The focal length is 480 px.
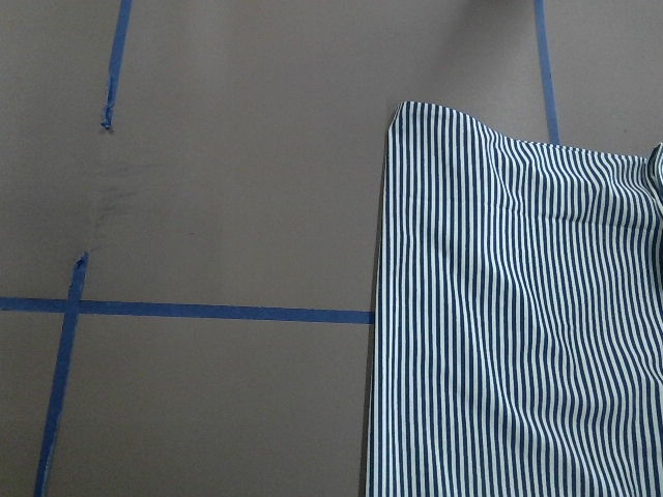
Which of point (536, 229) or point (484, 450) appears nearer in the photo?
point (484, 450)

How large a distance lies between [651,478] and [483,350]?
158 mm

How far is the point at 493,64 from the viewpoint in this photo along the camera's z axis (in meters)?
0.461

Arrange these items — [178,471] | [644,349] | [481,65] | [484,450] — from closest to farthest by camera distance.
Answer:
1. [178,471]
2. [484,450]
3. [644,349]
4. [481,65]

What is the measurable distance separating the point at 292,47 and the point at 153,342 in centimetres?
28.7

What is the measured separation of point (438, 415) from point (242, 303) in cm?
17.2

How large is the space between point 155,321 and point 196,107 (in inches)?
7.34

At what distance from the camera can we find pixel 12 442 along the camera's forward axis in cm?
33.3

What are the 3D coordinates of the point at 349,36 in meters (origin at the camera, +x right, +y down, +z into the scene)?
(0.017, -0.202, 0.454)

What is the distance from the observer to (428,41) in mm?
461

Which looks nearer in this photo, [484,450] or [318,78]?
[484,450]

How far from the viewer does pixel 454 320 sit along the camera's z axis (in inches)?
15.17

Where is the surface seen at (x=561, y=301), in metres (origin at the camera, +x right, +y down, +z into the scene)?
(0.191, 0.042, 0.400)

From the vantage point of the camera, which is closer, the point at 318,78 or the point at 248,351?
the point at 248,351

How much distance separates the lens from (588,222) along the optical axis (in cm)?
42.2

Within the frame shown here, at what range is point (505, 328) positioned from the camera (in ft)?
1.276

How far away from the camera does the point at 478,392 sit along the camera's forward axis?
37.0 cm

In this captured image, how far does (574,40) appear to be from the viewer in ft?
1.573

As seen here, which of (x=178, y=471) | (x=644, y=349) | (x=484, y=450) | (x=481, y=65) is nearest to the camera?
(x=178, y=471)

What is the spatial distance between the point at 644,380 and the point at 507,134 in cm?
23.8

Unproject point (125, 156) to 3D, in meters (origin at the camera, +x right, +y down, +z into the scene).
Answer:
(-0.171, -0.078, 0.399)

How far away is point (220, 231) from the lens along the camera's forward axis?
0.390m

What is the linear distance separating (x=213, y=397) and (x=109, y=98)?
0.265 meters
